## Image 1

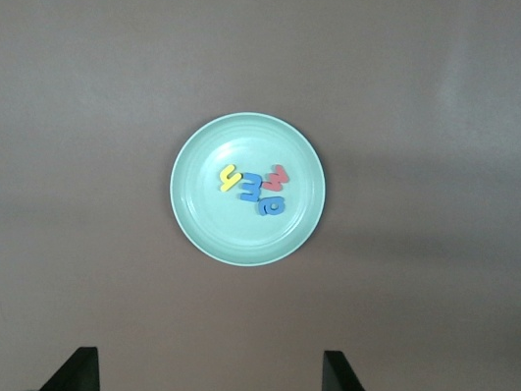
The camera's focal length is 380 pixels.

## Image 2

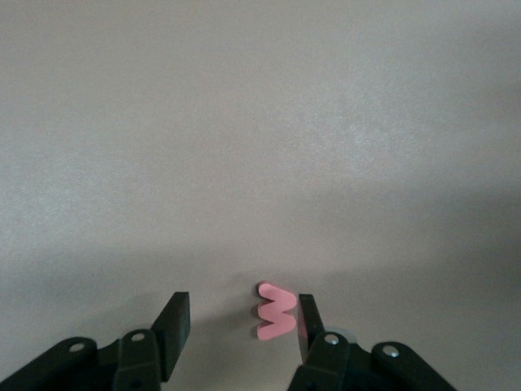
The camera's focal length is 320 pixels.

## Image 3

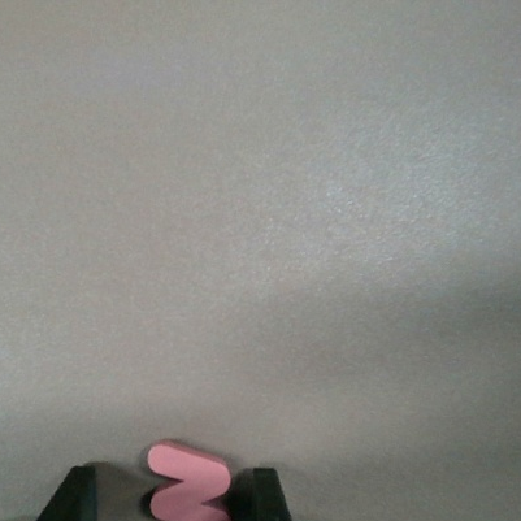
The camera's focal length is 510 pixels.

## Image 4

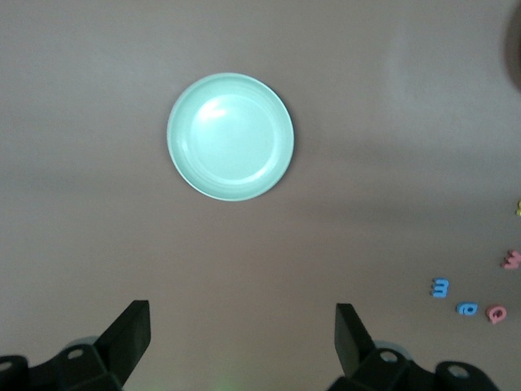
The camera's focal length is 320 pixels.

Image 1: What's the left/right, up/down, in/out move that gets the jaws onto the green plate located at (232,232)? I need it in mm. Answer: right: 6, then up: 20, then forward: 368
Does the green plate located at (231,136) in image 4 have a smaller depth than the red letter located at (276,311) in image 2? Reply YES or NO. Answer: NO
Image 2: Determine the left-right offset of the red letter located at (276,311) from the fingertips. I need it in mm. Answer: right: 19
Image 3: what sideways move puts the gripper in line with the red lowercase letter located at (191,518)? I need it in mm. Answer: right: 6
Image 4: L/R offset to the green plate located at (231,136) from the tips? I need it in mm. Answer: left: 42
